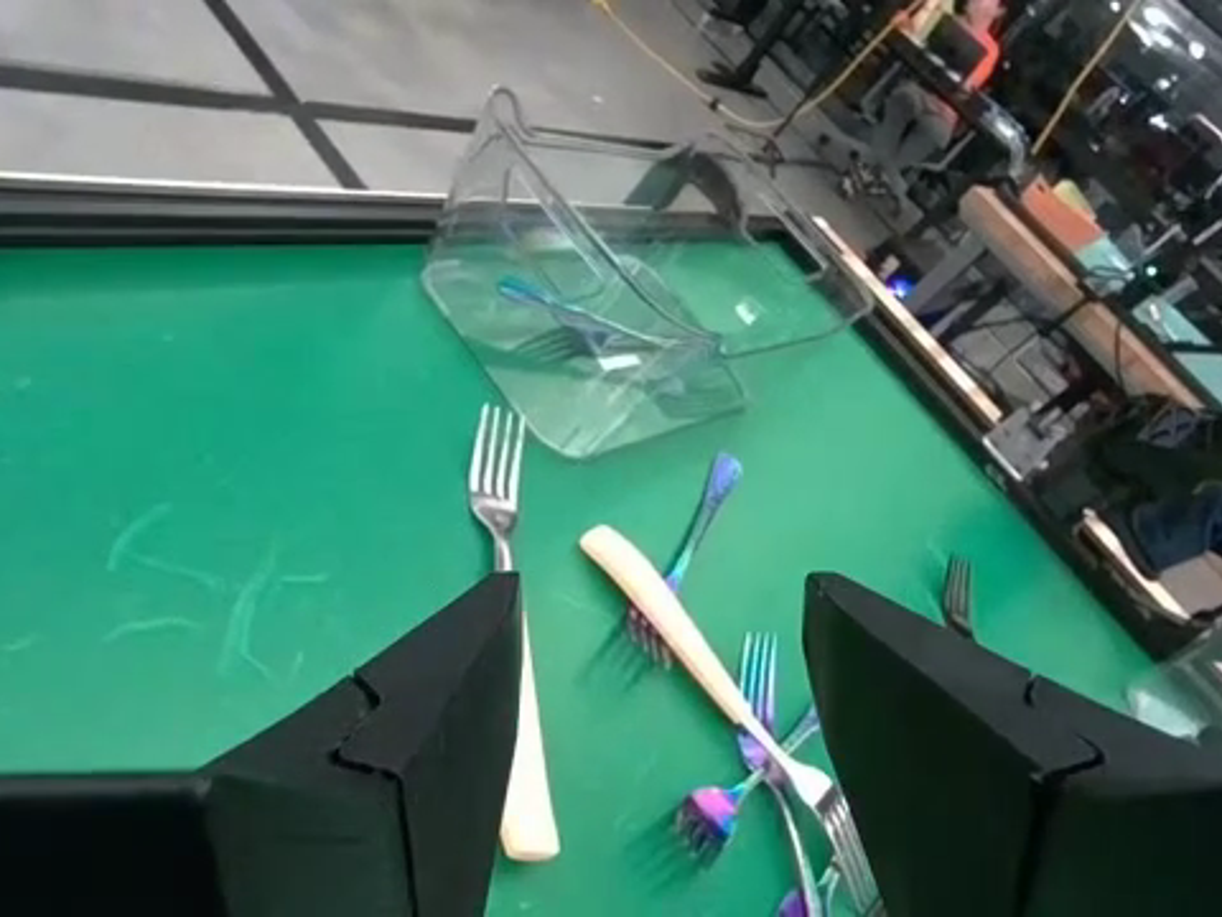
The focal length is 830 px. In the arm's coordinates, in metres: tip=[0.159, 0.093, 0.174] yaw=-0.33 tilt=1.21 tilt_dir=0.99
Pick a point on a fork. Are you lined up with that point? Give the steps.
Fork: pixel (497, 444)
Spot straight below the gripper: below the image
Offset right in the image ≈ 0.055 m
Offset up in the image ≈ 0.229 m
Image right, in the arm's axes = (cos(yaw), sin(yaw)) = (cos(-0.33), sin(-0.33)) = (0.946, -0.324)
Image up, in the arm's axes = (-sin(yaw), cos(yaw)) = (0.324, 0.946)
Move = offset right × image right + offset up × image up = 0.055 × (0.946, -0.324) + 0.229 × (0.324, 0.946) = (0.126, 0.199) m
Goal = tip + move = (0.159, 0.093) + (0.126, 0.199) = (0.285, 0.292) m
Distance to move = √(0.126² + 0.199²) = 0.236 m
Lined up (within 0.02 m)? 0.236 ≥ 0.02, so no
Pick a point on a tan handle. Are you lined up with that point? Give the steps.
Tan handle: pixel (525, 813)
Spot straight below the gripper: below the image
Offset right in the image ≈ 0.076 m
Offset up in the image ≈ 0.052 m
Image right, in the arm's axes = (cos(yaw), sin(yaw)) = (cos(-0.33), sin(-0.33)) = (0.946, -0.324)
Image up, in the arm's axes = (-sin(yaw), cos(yaw)) = (0.324, 0.946)
Move = offset right × image right + offset up × image up = 0.076 × (0.946, -0.324) + 0.052 × (0.324, 0.946) = (0.089, 0.025) m
Goal = tip + move = (0.159, 0.093) + (0.089, 0.025) = (0.248, 0.118) m
Distance to move = √(0.089² + 0.025²) = 0.092 m
Lined up (within 0.02 m)? 0.092 ≥ 0.02, so no
